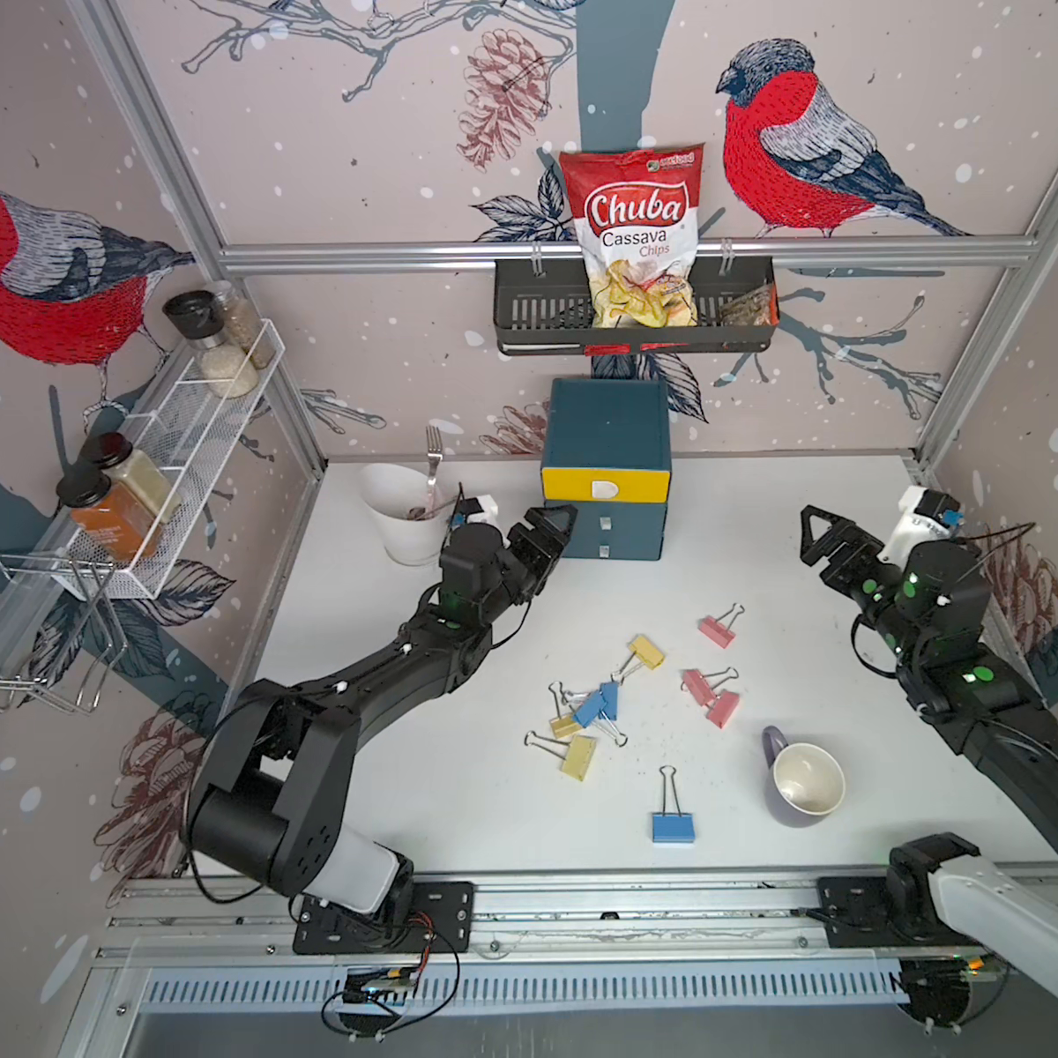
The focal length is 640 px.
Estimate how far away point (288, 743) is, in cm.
49.8
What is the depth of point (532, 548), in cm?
77.4
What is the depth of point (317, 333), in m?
1.08
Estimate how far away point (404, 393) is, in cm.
117.1
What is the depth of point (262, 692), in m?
0.48
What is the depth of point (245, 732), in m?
0.47
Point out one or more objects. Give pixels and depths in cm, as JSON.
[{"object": "blue binder clip", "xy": [594, 702], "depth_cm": 90.5}, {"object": "yellow top drawer", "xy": [555, 484], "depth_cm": 93.2}, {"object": "orange spice jar", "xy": [117, 522], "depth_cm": 65.4}, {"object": "white wire spice rack", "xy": [193, 426], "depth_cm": 83.9}, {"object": "metal fork", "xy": [435, 435], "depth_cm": 103.4}, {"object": "brown spice jar", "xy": [242, 323], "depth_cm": 86.1}]
